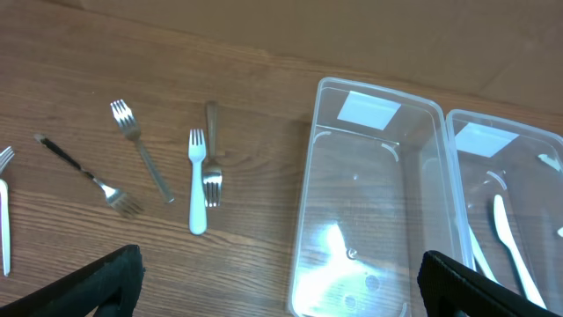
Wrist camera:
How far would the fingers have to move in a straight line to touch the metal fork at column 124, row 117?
423 mm
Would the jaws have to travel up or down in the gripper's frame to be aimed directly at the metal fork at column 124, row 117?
down
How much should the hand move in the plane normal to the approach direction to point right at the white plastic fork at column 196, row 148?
left: 129 mm, then down: 101 mm
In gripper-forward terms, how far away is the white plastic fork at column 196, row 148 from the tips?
320 mm
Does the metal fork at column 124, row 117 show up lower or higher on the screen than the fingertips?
higher
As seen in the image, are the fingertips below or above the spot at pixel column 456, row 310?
above
